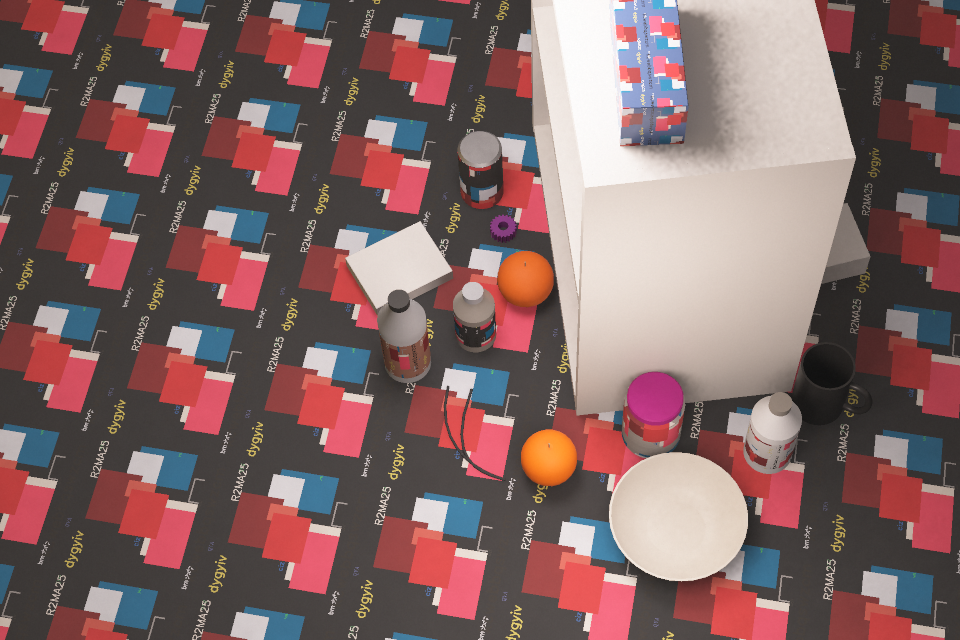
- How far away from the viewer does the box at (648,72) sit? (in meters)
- Approximately 1.95 meters
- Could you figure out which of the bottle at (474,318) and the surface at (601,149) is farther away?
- The bottle at (474,318)
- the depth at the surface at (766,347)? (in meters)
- Approximately 2.37 meters
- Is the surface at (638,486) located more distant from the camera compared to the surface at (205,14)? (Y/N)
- N
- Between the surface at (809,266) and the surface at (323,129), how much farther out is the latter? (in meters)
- Approximately 0.56 meters
